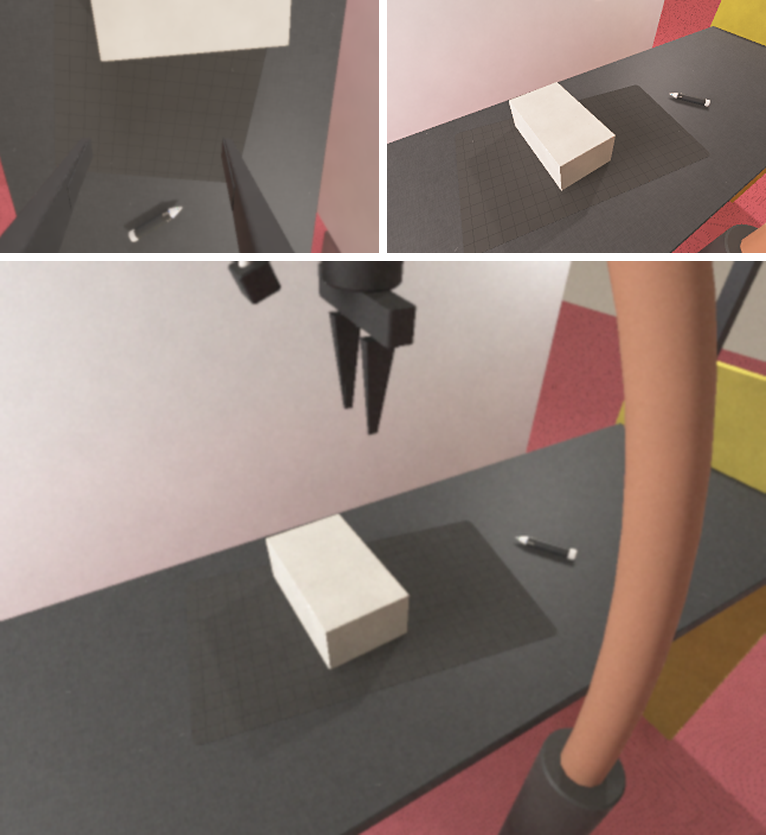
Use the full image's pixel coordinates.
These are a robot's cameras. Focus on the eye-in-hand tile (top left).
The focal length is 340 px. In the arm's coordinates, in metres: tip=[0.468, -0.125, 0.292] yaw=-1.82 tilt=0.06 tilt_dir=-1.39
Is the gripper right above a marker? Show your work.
Marker: pixel (153, 223)
Spot straight below the gripper: (158, 29)
Error right in the image ≈ -0.016 m
Error up in the image ≈ -0.335 m
Image right, in the arm's axes = (cos(yaw), sin(yaw)) = (cos(-1.82), sin(-1.82)) = (-0.247, -0.969)
Image up, in the arm's axes = (-sin(yaw), cos(yaw)) = (0.969, -0.247)
Move = error right * image right + error up * image up = -0.016 * (-0.247, -0.969) + (-0.335) * (0.969, -0.247) = (-0.321, 0.098) m
Goal = tip + move = (0.468, -0.125) + (-0.321, 0.098) = (0.147, -0.027) m
Length of the move = sqrt((-0.321)^2 + 0.098^2) = 0.336 m
Lined up (within 0.02 m)? 0.336 >= 0.02, so no
